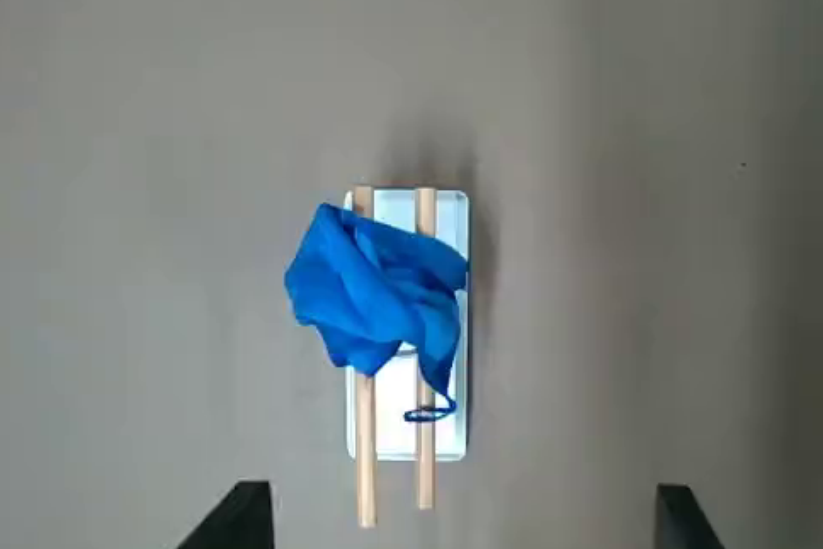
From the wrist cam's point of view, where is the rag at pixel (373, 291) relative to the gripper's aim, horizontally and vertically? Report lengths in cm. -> Left 7.5 centimetres, then up 1.3 centimetres.
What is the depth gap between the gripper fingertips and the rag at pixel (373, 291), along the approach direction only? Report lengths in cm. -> ~25.0 centimetres.
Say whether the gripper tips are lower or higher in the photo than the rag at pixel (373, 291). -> Lower.
